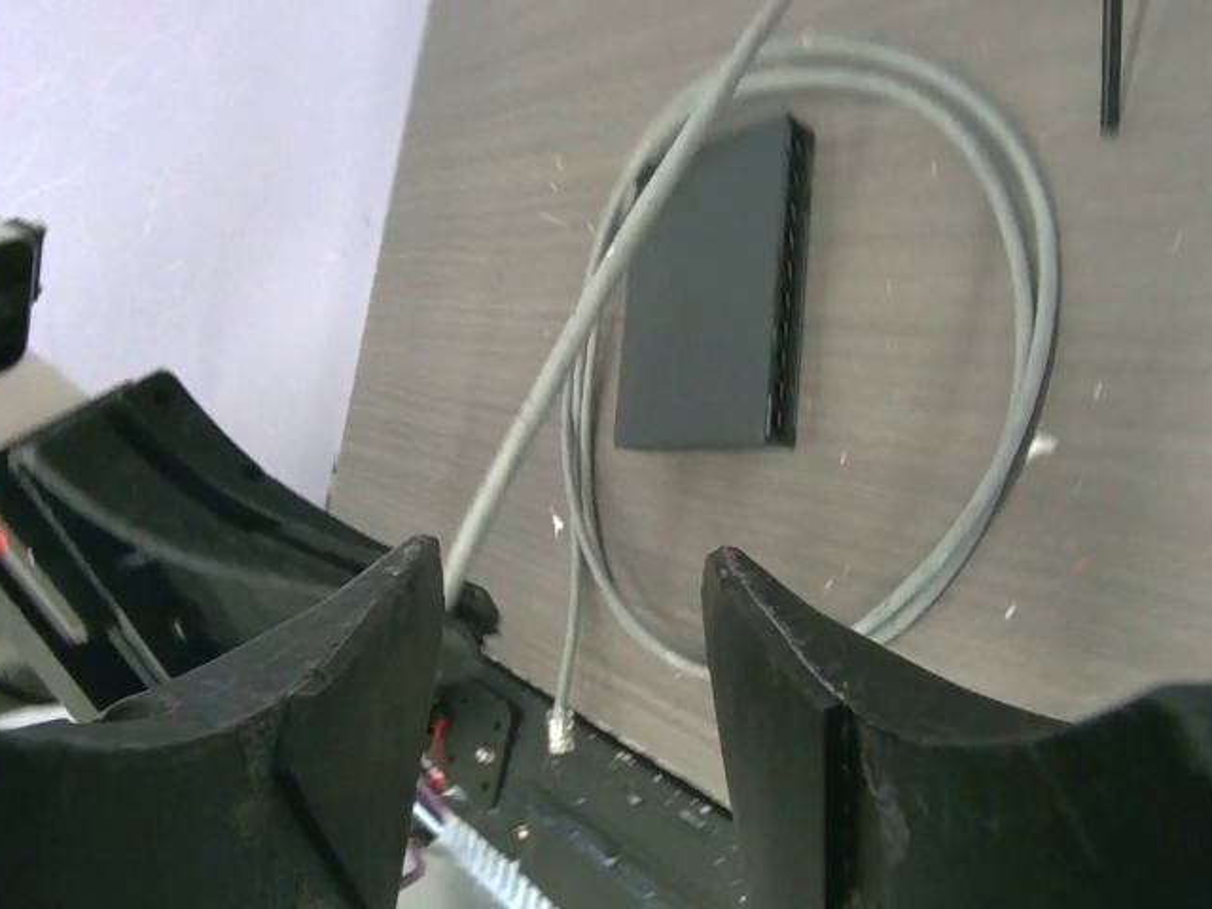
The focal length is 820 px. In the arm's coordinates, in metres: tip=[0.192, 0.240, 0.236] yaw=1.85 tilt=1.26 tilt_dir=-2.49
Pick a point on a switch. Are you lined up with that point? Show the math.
Switch: at (712, 285)
Where the gripper would land if lowered straight down: (1049, 601)
Offset right in the image ≈ -0.125 m
Offset up in the image ≈ 0.158 m
Image right, in the arm's axes = (cos(yaw), sin(yaw)) = (cos(1.85), sin(1.85)) = (-0.276, 0.961)
Image up, in the arm's axes = (-sin(yaw), cos(yaw)) = (-0.961, -0.276)
Move = offset right × image right + offset up × image up = -0.125 × (-0.276, 0.961) + 0.158 × (-0.961, -0.276) = (-0.117, -0.164) m
Goal = tip + move = (0.192, 0.240) + (-0.117, -0.164) = (0.075, 0.076) m
Distance to move = √((-0.117)² + (-0.164)²) = 0.201 m
Lined up (within 0.02 m)? 0.201 ≥ 0.02, so no
